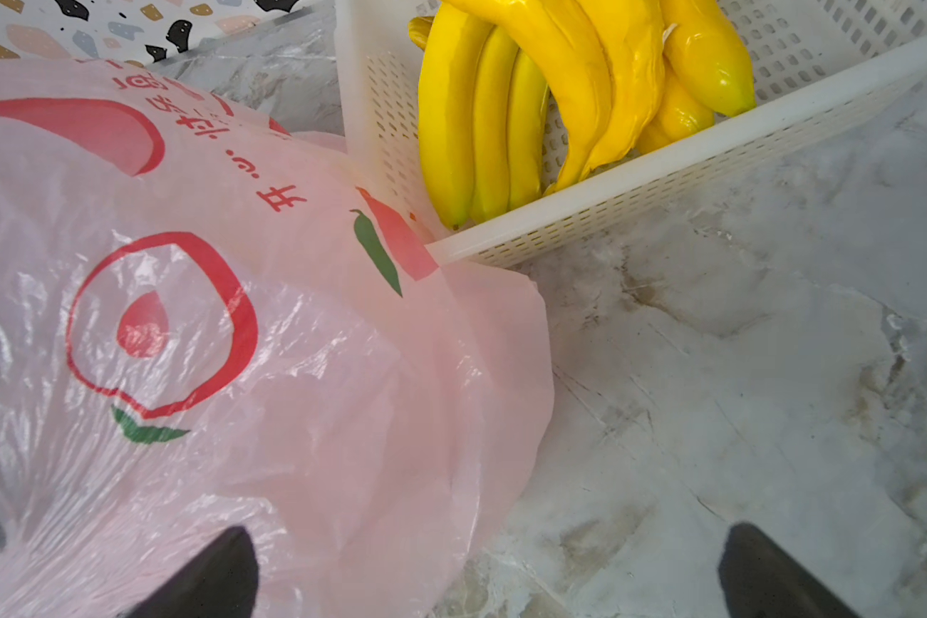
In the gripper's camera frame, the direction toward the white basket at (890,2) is up.
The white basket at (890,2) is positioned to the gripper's right.
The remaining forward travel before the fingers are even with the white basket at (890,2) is 24.2 cm.
